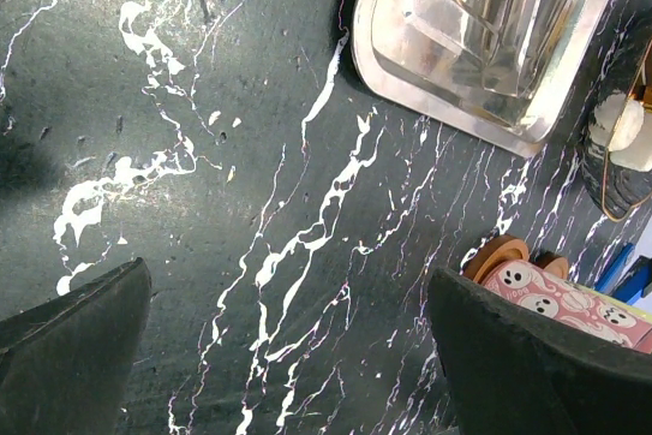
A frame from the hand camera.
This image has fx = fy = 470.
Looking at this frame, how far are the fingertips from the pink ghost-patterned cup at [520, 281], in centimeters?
30.8
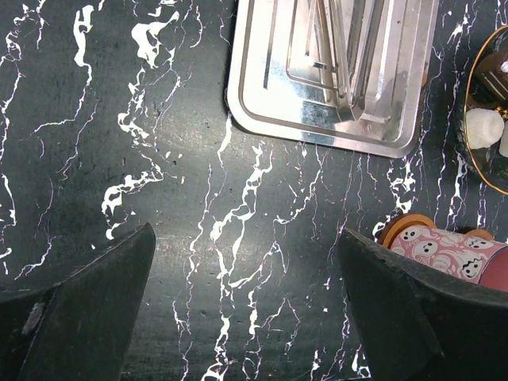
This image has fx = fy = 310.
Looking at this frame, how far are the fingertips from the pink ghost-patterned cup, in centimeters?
27.6
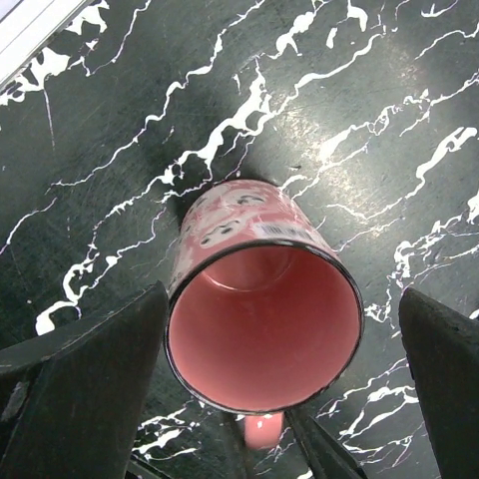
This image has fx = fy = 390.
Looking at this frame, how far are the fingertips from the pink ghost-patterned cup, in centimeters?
9.1
